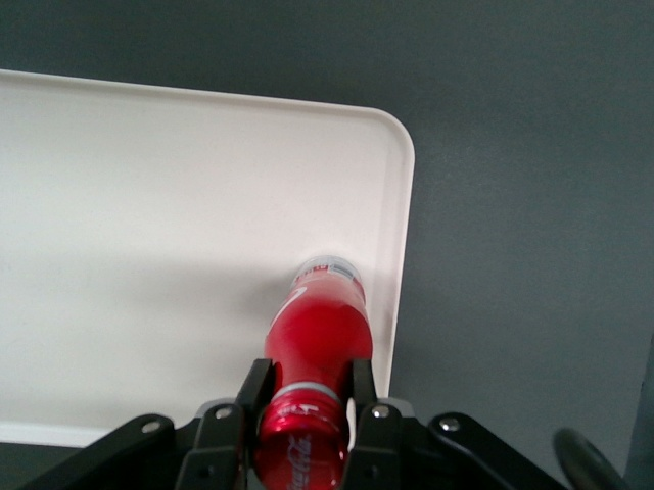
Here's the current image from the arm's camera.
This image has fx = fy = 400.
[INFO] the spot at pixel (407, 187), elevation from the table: 0.0 cm
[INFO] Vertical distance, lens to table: 28.6 cm
